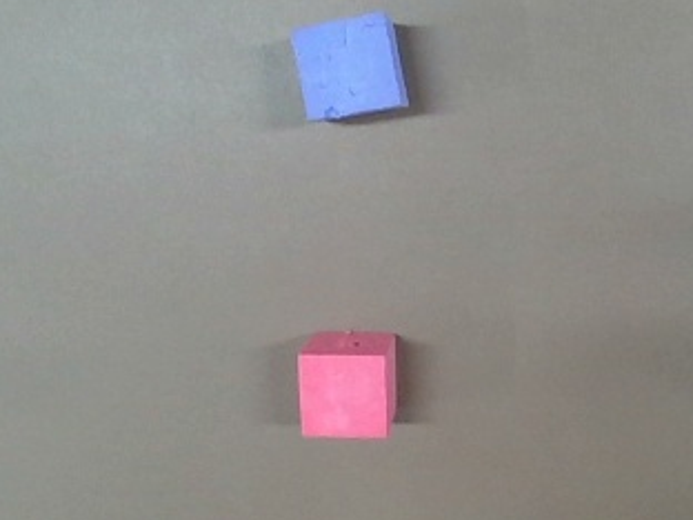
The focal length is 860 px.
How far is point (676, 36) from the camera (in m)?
0.588
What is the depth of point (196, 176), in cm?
61.8
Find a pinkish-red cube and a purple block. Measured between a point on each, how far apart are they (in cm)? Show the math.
Pinkish-red cube: at (343, 367), depth ≈ 58.2 cm
Purple block: at (347, 56), depth ≈ 54.5 cm
Gap in the image plane ≈ 20.1 cm
Depth gap = 58.2 - 54.5 = 3.7 cm
Straight-line distance = √(gap in the image plane² + depth gap²) = √(20.1² + 3.7²) = 20.4 cm
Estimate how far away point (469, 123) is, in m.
0.604
